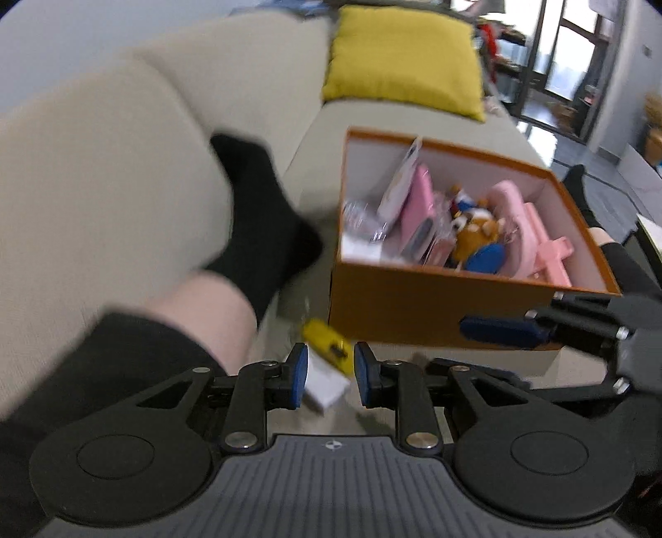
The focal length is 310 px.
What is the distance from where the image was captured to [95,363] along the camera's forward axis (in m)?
0.139

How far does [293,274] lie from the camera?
35.6 centimetres

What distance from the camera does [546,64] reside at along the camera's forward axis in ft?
7.638

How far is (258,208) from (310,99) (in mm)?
430

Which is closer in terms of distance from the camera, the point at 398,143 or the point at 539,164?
the point at 398,143

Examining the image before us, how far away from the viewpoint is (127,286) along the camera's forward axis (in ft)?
0.713

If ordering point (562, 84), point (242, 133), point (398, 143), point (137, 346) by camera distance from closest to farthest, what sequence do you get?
point (137, 346) → point (398, 143) → point (242, 133) → point (562, 84)

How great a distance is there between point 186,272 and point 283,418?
17.1 centimetres

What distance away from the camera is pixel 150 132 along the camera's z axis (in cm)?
24.8

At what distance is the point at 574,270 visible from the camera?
0.283m

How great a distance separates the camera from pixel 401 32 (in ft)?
2.206

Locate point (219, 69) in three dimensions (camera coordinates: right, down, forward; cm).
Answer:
(-16.3, -29.5, 34.3)

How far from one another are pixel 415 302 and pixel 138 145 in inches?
11.56

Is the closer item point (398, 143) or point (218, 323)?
point (218, 323)

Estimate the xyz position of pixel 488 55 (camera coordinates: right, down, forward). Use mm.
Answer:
(843, -1216, 1207)

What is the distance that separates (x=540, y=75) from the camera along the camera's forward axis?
96.96 inches

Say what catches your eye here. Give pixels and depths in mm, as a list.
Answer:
- orange box [435, 315]: 249 mm

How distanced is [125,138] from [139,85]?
0.254 ft
